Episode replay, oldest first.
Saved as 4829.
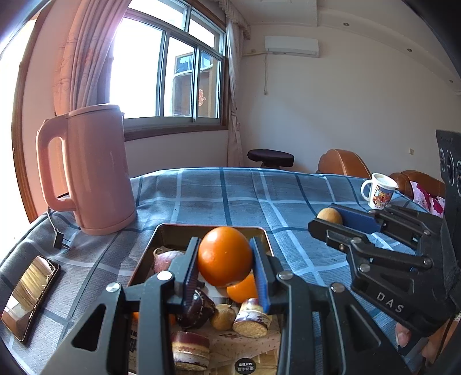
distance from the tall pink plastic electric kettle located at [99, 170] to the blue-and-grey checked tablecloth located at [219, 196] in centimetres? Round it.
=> around 26 centimetres
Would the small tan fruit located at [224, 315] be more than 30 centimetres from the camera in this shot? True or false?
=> false
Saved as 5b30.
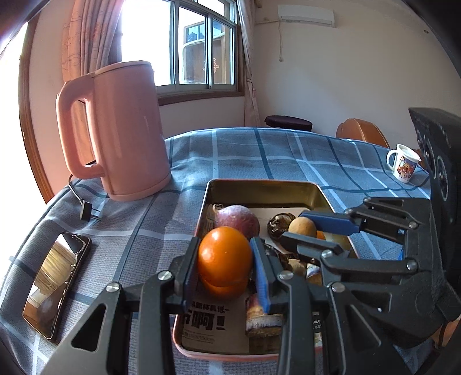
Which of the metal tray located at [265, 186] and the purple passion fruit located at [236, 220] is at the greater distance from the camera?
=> the metal tray
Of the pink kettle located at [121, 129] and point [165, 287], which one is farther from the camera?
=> the pink kettle located at [121, 129]
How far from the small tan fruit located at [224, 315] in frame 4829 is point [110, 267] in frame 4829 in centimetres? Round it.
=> around 17 centimetres
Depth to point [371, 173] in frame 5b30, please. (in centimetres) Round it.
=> around 36 centimetres
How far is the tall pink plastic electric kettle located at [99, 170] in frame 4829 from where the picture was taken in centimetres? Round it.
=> around 25 centimetres
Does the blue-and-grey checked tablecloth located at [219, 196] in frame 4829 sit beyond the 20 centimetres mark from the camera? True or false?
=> true
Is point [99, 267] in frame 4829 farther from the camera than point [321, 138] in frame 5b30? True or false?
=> false
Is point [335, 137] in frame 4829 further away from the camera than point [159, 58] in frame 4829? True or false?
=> true
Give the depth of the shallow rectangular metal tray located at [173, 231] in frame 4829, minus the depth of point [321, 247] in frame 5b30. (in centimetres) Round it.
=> 13 centimetres
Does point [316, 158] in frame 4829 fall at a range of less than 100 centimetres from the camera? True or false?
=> false
